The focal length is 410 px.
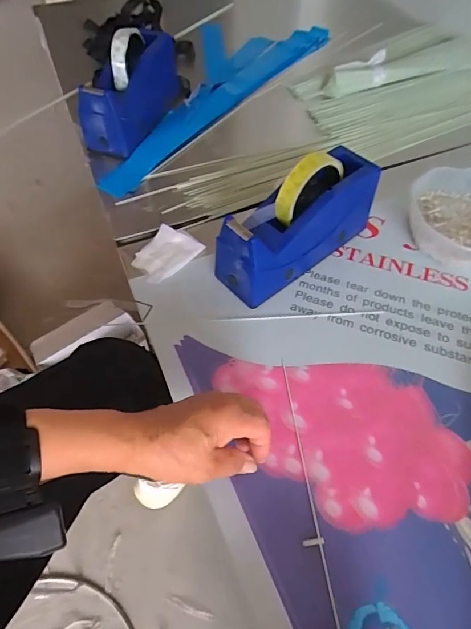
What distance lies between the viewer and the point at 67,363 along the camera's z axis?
41.9 centimetres

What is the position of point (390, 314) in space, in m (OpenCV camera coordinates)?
(0.177, 0.000, 0.467)

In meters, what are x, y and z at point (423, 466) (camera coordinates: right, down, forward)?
(0.171, 0.138, 0.372)

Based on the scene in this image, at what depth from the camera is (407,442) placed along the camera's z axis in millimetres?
385

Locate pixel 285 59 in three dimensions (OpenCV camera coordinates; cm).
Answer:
(9.5, -48.4, 77.8)

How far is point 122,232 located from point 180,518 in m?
0.531

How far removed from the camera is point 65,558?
70.4cm

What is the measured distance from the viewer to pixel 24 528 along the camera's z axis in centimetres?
25.8

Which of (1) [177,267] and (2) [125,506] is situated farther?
(2) [125,506]

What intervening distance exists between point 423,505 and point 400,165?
1.563ft

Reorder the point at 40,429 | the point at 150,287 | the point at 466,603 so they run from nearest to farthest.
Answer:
1. the point at 40,429
2. the point at 466,603
3. the point at 150,287

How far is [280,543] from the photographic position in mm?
341

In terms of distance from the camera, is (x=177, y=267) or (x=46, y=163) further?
(x=46, y=163)

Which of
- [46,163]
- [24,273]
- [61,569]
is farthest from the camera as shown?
[46,163]

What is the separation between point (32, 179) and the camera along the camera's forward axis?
1363 mm

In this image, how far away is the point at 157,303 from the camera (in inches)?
18.62

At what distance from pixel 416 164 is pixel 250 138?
0.257 meters

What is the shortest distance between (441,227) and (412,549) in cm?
37.2

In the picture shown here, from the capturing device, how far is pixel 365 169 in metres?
0.455

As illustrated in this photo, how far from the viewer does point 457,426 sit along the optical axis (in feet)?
1.287

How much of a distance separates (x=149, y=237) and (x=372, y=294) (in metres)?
0.288

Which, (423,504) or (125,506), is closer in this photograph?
(423,504)

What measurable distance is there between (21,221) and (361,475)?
3.949 feet
